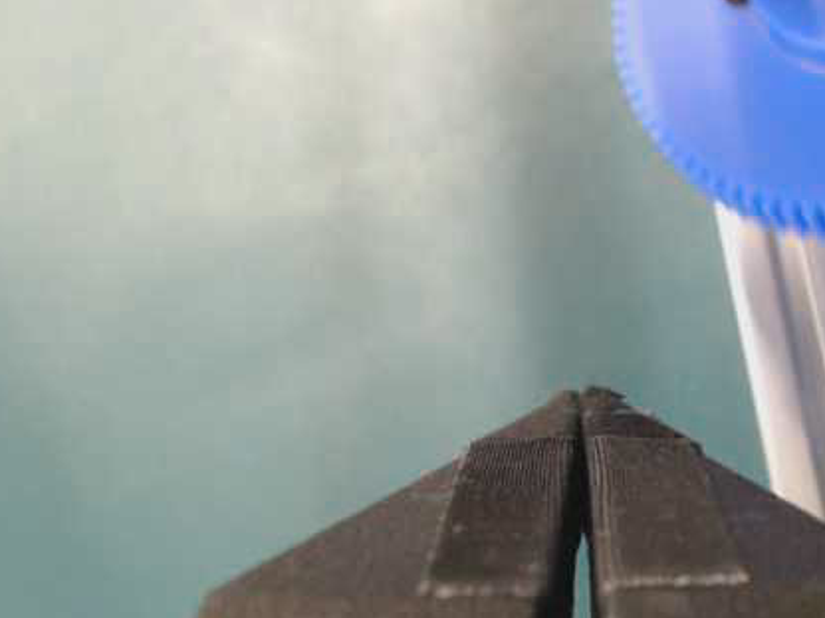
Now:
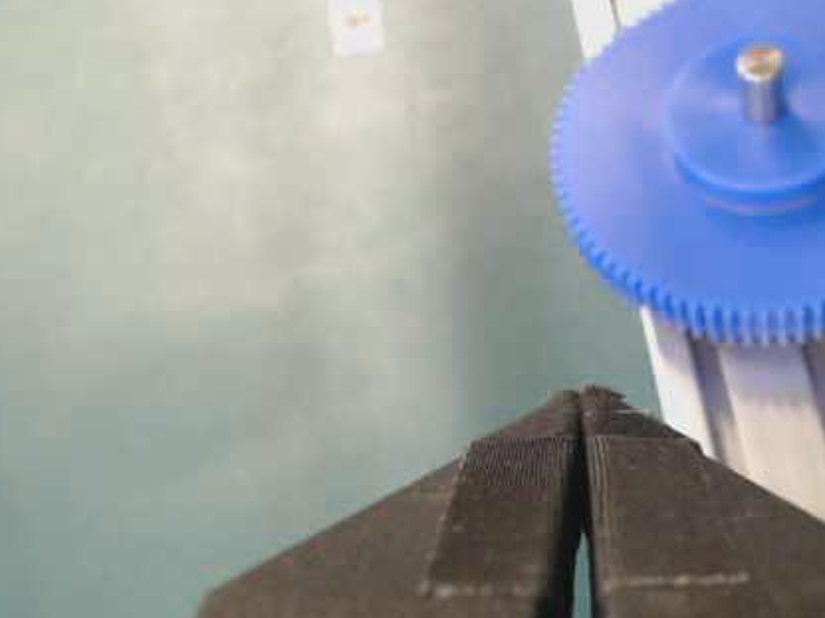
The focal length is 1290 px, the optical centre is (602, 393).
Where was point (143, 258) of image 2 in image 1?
[182, 155]
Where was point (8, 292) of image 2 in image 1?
[41, 189]
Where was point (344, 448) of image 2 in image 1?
[396, 372]
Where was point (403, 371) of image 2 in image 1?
[459, 288]
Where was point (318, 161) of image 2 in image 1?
[367, 49]
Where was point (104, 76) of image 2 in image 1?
out of view
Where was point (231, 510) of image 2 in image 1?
[277, 435]
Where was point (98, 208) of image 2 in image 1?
[133, 98]
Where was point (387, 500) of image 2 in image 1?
on the gripper
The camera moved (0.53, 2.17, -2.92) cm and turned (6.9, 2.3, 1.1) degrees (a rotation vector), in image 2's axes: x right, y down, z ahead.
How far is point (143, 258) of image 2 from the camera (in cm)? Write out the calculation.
Match in image 1: (182, 155)
Lens distortion: small
Corrected for the turn = (182, 155) rotated by (-6.9, -2.3, -1.1) degrees = (127, 319)
Disparity in y = 319 - 258 = 61 px
Pixels from centre = 319 - 393 = -74 px
Depth = (focal length * move down - pixels from centre * move ahead) / disparity = (1290 * 2.17 - (-74) * (-2.92)) / 61 = (2799.3 - 216.08) / 61 = 2583.22 / 61 = 42.3 cm
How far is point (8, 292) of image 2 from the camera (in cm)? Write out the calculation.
Match in image 1: (41, 189)
Lens distortion: small
Corrected for the turn = (41, 189) rotated by (-6.9, -2.3, -1.1) degrees = (-17, 355)
Disparity in y = 355 - 292 = 63 px
Pixels from centre = 355 - 393 = -38 px
Depth = (focal length * move down - pixels from centre * move ahead) / disparity = (1290 * 2.17 - (-38) * (-2.92)) / 63 = (2799.3 - 110.96) / 63 = 2688.34 / 63 = 42.7 cm
